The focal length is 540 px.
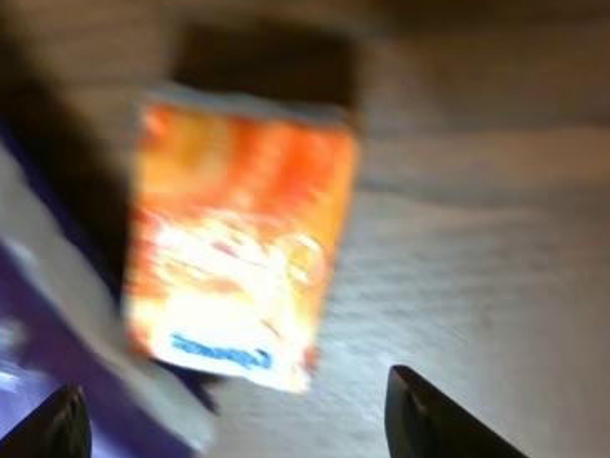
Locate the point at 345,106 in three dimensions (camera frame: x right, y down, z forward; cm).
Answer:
(1.0, -3.1, 14.2)

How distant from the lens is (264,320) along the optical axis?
0.425ft

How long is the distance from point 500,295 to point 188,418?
0.094m

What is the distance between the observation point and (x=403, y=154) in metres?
0.145

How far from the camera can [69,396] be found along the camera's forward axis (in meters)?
0.081

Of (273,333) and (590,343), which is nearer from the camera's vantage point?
(273,333)

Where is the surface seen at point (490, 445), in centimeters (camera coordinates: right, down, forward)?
(2.3, 2.7, 7.2)

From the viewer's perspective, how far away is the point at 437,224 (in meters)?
0.152

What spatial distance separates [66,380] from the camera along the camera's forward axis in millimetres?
125

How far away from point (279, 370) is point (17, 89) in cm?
10.9

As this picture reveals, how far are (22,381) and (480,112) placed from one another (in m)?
0.127

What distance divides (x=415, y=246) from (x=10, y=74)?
0.125 m

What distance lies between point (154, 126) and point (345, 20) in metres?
0.053

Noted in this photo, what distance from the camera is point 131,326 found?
0.140 metres

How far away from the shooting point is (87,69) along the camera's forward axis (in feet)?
0.471

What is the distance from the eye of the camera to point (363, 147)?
0.477ft

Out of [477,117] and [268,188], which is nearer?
[268,188]

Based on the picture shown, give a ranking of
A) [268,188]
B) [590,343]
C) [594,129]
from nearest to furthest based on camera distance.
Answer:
1. [268,188]
2. [594,129]
3. [590,343]

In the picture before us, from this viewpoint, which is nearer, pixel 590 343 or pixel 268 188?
pixel 268 188

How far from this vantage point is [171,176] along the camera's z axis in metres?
0.120

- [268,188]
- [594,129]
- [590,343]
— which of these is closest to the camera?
[268,188]

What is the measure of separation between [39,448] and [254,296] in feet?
0.218

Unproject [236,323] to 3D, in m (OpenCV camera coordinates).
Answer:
(-0.017, 0.023, 0.131)
